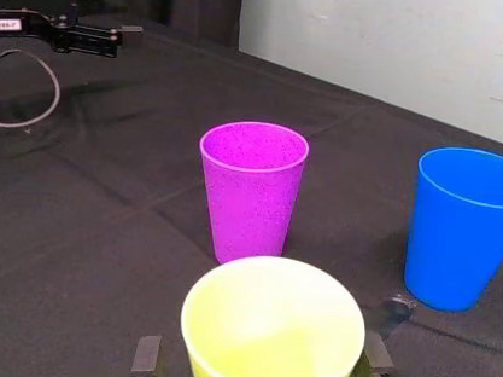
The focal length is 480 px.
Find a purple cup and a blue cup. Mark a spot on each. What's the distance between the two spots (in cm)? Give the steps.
Purple cup: pixel (255, 190), depth ≈ 26.0 cm
Blue cup: pixel (468, 225), depth ≈ 24.1 cm
Offset in the image plane ≈ 10.9 cm
Depth offset = 26.0 − 24.1 = 1.9 cm
Distance = √(offset in the image plane² + depth offset²) = √(10.9² + 1.9²) = 11.1 cm
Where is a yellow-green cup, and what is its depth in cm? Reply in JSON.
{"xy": [273, 352], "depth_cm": 20.7}
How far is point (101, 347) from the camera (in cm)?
25.3
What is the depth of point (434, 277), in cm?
27.2
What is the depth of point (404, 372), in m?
0.245
